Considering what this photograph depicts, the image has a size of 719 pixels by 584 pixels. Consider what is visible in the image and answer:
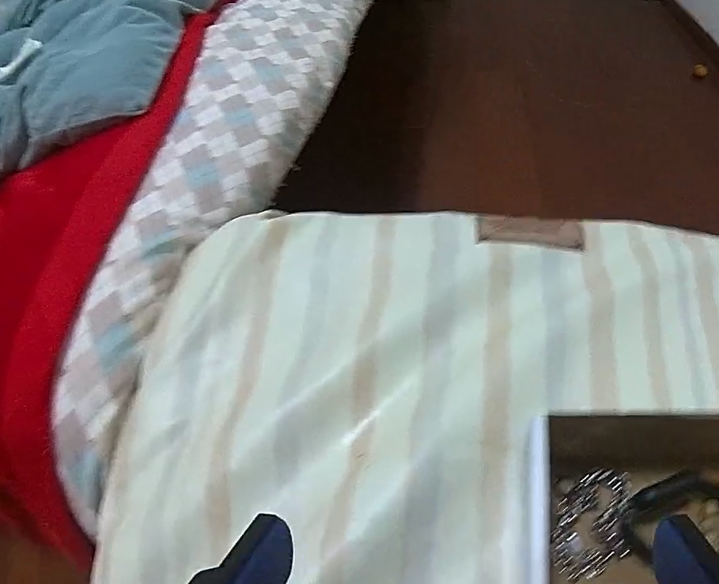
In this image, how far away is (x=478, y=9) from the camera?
162.8cm

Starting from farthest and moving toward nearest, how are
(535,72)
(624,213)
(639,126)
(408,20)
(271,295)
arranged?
1. (408,20)
2. (535,72)
3. (639,126)
4. (624,213)
5. (271,295)

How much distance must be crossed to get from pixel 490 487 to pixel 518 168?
3.038 feet

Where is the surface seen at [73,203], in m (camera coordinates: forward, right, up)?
(0.374, -0.257, 0.088)

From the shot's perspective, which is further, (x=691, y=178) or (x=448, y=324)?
(x=691, y=178)

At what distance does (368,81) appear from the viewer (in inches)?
53.49

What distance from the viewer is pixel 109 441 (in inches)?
11.36

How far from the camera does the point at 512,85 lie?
4.056 ft

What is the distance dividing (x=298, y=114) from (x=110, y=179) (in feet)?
0.702

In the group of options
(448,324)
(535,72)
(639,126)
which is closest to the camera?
(448,324)

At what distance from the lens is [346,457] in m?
0.247

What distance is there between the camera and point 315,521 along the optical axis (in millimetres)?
225

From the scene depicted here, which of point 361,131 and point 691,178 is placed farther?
point 361,131

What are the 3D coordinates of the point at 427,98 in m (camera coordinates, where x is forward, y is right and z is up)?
(1.247, 0.160, 0.535)

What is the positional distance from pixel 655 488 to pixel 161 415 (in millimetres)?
288

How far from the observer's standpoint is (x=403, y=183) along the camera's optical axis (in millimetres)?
1047

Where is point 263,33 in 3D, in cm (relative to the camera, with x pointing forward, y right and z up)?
(57.6, -14.5, 34.6)

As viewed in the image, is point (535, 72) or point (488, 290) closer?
point (488, 290)

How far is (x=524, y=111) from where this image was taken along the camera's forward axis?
1155 millimetres

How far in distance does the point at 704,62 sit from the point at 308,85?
1549 millimetres

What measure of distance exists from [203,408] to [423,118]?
107.3 centimetres

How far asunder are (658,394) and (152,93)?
543 millimetres

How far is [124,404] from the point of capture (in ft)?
0.998
